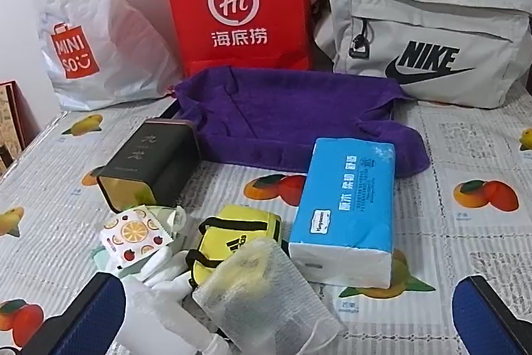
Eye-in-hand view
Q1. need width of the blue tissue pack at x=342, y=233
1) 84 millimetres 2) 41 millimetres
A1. 1

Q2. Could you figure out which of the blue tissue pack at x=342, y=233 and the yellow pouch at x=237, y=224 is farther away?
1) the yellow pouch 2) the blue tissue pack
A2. 1

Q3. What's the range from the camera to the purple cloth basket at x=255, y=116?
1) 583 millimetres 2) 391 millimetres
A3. 1

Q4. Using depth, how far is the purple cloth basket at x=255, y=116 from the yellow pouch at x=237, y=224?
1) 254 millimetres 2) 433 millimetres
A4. 1

